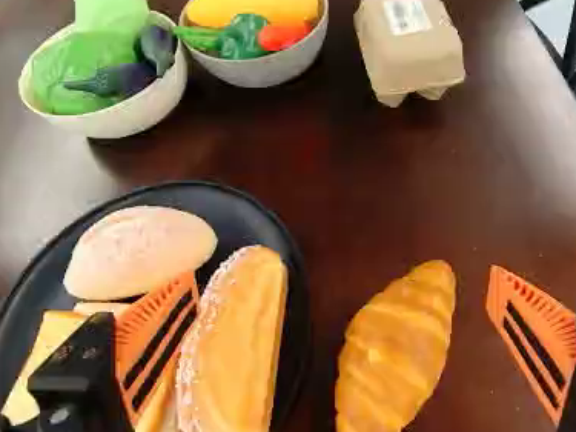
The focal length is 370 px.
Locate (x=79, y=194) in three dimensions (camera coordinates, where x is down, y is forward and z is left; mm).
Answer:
(-24, 406, 209)

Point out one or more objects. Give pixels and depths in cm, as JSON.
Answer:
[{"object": "egg carton", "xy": [409, 40], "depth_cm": 33.1}, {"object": "black plate", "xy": [8, 345], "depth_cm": 33.0}, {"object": "dark table", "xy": [529, 203], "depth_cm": 29.9}, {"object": "sugared long roll", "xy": [234, 362], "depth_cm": 23.8}, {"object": "golden croissant", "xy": [393, 362], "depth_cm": 23.0}]

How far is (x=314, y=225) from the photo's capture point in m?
0.33

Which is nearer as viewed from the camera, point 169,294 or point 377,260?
point 169,294

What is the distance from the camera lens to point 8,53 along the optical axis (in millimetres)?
555

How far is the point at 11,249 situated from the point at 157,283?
0.604ft

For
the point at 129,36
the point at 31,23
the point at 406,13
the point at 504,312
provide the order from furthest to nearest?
1. the point at 31,23
2. the point at 129,36
3. the point at 406,13
4. the point at 504,312

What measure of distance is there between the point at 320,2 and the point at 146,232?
1.025 ft

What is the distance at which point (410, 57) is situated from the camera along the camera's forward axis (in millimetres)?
327

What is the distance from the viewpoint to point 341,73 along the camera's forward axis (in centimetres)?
41.8

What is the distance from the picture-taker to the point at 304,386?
0.905 feet

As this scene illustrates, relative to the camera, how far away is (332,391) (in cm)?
27.0

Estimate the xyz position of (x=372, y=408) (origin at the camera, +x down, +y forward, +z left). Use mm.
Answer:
(118, 229, -53)

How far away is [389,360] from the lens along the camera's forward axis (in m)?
0.23

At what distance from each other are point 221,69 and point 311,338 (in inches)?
10.90

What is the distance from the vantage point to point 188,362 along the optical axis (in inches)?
9.46

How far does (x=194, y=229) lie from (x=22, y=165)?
0.26 metres

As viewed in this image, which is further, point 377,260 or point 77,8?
point 77,8
